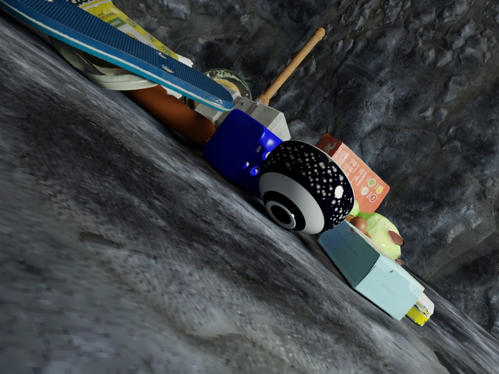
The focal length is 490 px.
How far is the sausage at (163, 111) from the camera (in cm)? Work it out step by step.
Edges: (129, 90), (205, 143)
True span across the line of sight ~ 12.4 cm
Span in pixels = sqrt((205 - 129)**2 + (143 - 90)**2) = 93 px
Distance = focal length * true span / span in pixels = 490 * 12.4 / 93 = 65.3 cm
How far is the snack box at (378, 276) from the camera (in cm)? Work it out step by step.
Edges: (324, 231), (411, 307)
True span across the line of sight ~ 14.8 cm
Span in pixels = sqrt((411 - 324)**2 + (307 - 231)**2) = 116 px
Distance = focal length * true span / span in pixels = 490 * 14.8 / 116 = 62.5 cm
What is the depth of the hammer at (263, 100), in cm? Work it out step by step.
Edges: (194, 110), (325, 32)
True span across the line of sight ~ 29.8 cm
Span in pixels = sqrt((325 - 194)**2 + (110 - 32)**2) = 152 px
Distance = focal length * true span / span in pixels = 490 * 29.8 / 152 = 96.1 cm
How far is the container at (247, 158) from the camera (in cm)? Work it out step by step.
Edges: (202, 149), (258, 188)
True span across the line of sight ~ 9.2 cm
Span in pixels = sqrt((258 - 202)**2 + (188 - 149)**2) = 68 px
Distance = focal length * true span / span in pixels = 490 * 9.2 / 68 = 66.3 cm
